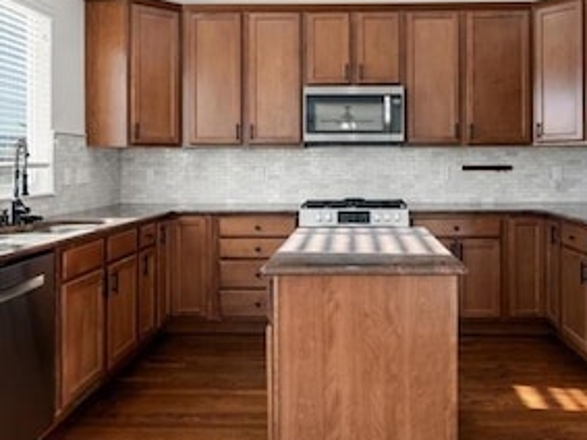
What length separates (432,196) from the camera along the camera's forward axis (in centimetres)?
488

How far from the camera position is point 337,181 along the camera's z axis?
4939 millimetres

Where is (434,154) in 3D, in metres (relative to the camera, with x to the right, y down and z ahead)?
(1.15, -0.54, 4.85)

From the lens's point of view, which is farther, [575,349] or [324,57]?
[324,57]

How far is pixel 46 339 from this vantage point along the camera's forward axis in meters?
2.81

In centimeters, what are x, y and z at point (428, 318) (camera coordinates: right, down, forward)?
(45, 32, 202)

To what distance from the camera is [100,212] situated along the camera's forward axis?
442 centimetres

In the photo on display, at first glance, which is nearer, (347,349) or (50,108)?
(347,349)

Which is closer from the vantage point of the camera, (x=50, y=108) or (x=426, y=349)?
(x=426, y=349)

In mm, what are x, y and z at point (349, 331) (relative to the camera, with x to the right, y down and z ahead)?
(193, 361, 2058)

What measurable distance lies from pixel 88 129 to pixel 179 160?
80 centimetres

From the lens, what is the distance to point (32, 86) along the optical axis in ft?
12.9

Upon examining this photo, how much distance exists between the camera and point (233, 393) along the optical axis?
11.4 feet

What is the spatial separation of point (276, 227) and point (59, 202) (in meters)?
1.46

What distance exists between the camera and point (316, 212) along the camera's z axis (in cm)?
444

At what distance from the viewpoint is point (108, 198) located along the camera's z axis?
494 cm

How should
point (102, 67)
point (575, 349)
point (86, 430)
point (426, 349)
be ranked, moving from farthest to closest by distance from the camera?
point (102, 67)
point (575, 349)
point (86, 430)
point (426, 349)

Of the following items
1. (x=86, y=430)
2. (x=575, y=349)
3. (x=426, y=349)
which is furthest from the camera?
(x=575, y=349)

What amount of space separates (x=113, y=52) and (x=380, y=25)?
197 cm

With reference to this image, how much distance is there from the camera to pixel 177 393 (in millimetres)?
3494

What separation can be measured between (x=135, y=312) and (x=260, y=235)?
1041mm

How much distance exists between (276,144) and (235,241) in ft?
2.63

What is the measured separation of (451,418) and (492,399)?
133 cm
